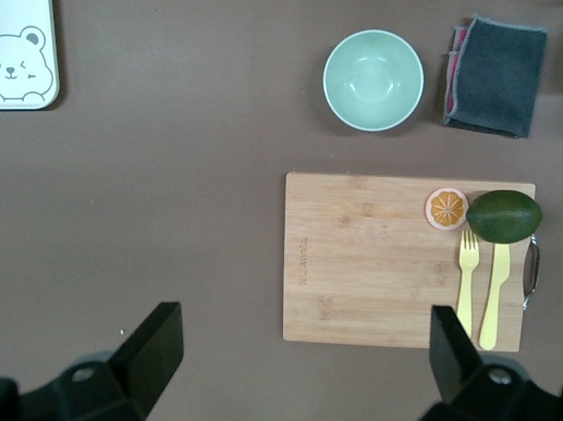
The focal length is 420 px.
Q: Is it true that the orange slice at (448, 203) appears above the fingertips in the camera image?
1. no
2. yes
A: 2
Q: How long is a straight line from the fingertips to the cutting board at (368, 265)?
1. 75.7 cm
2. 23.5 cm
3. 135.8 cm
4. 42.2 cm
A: 4
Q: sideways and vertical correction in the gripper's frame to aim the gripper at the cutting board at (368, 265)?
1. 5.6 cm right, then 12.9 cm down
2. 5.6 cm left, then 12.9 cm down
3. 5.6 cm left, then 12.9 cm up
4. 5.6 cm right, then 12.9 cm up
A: 1
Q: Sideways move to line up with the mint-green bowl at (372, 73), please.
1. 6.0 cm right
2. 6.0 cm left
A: 1
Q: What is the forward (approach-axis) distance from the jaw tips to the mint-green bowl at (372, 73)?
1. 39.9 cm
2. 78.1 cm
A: 1
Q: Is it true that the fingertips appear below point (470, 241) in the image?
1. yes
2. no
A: 1
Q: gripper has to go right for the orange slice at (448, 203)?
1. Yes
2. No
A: 1
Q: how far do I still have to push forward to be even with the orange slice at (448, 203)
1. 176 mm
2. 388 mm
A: 2
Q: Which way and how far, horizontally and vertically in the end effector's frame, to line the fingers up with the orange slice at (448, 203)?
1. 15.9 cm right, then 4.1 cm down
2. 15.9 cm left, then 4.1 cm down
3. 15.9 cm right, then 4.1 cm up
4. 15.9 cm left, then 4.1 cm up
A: 1
